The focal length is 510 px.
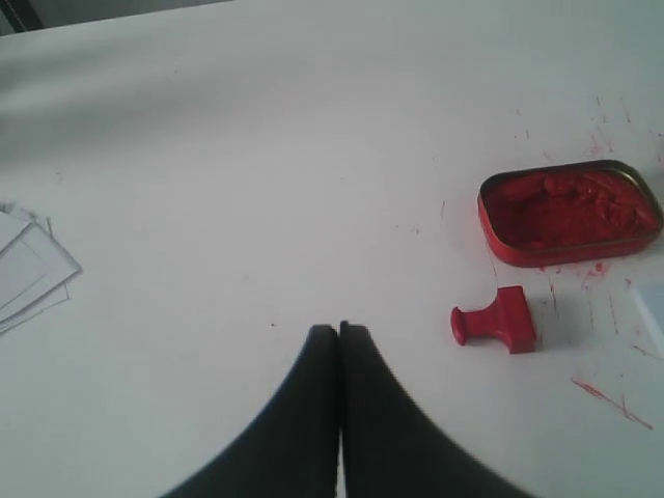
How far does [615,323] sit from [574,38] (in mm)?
350

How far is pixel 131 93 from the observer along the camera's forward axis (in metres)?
0.580

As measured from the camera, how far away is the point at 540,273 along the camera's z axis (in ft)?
1.286

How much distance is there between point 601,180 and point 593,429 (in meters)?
0.204

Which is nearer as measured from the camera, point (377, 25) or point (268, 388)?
point (268, 388)

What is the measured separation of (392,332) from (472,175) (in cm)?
17.2

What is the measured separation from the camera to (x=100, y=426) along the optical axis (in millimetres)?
349

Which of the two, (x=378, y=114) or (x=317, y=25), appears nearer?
(x=378, y=114)

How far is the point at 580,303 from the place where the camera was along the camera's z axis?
374 mm

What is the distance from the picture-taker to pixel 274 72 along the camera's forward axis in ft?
1.907

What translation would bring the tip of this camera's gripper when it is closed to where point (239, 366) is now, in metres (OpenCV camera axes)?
(-0.067, 0.069, 0.246)

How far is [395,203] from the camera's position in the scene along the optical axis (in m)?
0.447

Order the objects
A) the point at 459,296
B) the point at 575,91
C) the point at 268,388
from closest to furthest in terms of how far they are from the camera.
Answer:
the point at 268,388
the point at 459,296
the point at 575,91

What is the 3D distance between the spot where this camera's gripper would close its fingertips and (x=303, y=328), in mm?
265

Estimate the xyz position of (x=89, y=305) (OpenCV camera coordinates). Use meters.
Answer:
(-0.192, 0.063, 0.410)

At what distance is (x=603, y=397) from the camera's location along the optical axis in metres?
0.332

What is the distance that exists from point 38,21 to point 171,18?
54.8 cm

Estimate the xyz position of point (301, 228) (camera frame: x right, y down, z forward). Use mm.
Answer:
(-26, 3, 440)

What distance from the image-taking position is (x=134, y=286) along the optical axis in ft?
1.370

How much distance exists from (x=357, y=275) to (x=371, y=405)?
1.061ft

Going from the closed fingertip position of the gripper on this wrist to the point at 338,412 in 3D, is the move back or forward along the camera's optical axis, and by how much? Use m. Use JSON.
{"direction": "back", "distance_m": 0.028}

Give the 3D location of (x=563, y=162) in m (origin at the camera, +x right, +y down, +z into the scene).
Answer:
(0.207, -0.057, 0.458)

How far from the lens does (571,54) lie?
553 millimetres

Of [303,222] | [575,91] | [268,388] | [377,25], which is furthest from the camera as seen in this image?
[377,25]

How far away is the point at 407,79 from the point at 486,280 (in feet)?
0.850

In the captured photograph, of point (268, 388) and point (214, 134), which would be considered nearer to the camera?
point (268, 388)

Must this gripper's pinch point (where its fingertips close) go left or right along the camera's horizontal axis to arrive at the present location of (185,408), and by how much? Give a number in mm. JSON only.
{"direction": "left", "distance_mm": 101}
